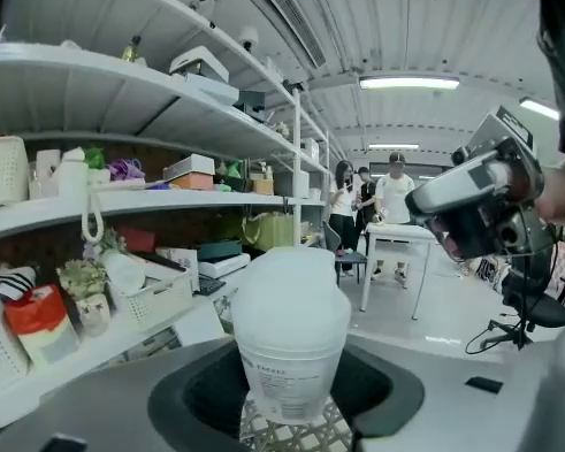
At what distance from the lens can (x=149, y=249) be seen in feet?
2.110

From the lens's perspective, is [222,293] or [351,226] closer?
[222,293]

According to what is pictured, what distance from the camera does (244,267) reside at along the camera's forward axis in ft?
3.141

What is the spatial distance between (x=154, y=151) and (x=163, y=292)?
3.158 feet

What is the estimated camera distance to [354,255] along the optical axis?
70.75 inches

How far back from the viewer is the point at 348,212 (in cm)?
221.0

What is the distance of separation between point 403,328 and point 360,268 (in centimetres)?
127.7

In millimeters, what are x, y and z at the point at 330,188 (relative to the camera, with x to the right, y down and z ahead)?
(654, -528, 2330)

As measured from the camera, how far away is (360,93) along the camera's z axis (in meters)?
2.351

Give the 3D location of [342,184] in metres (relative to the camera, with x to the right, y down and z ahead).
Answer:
(0.771, -0.551, 2.192)

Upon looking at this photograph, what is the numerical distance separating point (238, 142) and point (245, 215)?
503 mm

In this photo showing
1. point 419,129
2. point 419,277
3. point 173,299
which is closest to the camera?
point 173,299

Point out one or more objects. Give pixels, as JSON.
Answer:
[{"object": "white domed lid", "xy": [289, 295]}]

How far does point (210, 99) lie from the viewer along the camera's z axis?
0.617m

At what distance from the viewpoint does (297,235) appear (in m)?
1.446

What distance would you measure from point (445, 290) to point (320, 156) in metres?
2.361

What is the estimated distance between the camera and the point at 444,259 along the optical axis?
8.692 ft
